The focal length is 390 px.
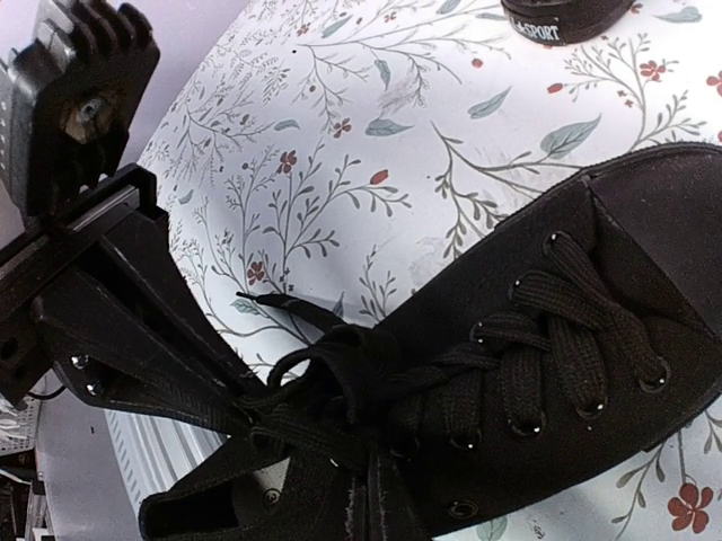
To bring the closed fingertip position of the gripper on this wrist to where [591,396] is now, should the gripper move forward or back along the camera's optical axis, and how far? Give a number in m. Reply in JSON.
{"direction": "back", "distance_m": 0.020}

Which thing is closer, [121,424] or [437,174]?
[437,174]

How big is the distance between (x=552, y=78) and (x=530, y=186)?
0.201 ft

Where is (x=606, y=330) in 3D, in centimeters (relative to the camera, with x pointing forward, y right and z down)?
(7.7, 5.7, 1.5)

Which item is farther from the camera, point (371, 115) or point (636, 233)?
point (371, 115)

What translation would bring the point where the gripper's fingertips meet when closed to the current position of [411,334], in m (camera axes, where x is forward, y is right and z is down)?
(0.030, 0.014, -0.031)

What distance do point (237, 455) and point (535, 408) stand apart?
0.096 metres

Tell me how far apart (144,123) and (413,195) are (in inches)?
21.03

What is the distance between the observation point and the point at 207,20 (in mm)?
482

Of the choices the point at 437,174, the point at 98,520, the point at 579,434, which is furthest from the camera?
the point at 98,520

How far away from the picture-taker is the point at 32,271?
0.291 ft

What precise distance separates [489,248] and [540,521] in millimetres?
99

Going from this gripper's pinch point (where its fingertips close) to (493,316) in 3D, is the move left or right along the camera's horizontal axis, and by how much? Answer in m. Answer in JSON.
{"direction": "right", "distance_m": 0.034}

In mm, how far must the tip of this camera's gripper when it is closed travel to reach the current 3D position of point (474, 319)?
51

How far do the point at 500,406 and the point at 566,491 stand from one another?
6.2 cm

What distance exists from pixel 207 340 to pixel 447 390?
0.074m

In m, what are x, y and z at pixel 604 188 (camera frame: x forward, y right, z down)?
(0.095, 0.070, -0.023)

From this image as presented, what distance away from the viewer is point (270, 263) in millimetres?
225

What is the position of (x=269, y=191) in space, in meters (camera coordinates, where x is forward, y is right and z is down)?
(0.248, -0.062, -0.052)

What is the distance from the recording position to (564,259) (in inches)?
3.62

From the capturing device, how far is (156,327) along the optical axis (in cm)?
11.7

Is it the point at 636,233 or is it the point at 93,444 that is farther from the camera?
the point at 93,444

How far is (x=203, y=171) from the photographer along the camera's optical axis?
321 millimetres

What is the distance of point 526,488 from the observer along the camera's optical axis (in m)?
0.082

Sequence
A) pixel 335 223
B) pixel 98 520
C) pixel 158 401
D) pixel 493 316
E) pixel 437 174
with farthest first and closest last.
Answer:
pixel 98 520
pixel 335 223
pixel 437 174
pixel 158 401
pixel 493 316

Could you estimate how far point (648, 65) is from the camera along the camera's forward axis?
12.5 centimetres

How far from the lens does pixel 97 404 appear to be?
119 millimetres
